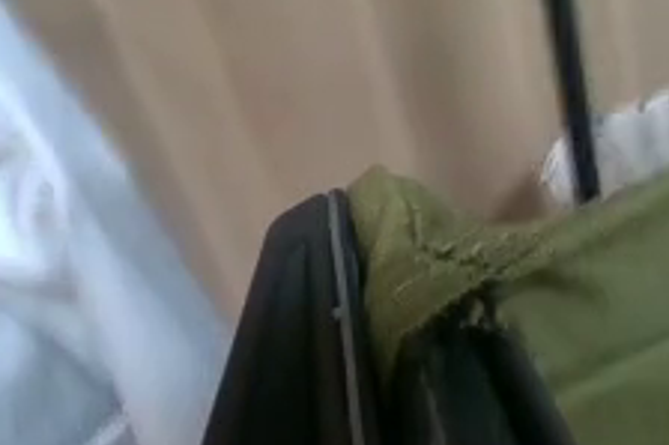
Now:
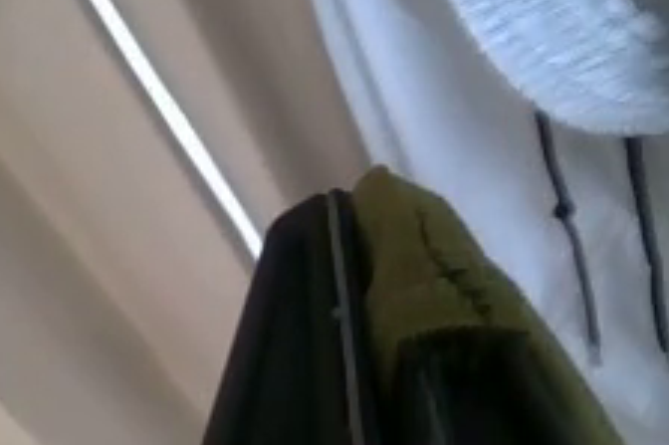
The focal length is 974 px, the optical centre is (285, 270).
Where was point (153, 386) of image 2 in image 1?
out of view
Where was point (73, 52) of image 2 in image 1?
out of view
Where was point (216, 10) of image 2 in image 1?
out of view
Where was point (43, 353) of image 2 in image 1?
out of view
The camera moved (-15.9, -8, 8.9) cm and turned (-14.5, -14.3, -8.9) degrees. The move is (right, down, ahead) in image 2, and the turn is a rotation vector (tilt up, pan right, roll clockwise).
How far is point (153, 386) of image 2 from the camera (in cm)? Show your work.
Match in image 1: out of view, so can't triangulate
Depth by eye ~ 71.4 cm
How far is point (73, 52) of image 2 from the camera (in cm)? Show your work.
Match in image 1: out of view, so can't triangulate
Depth by eye ~ 50.8 cm
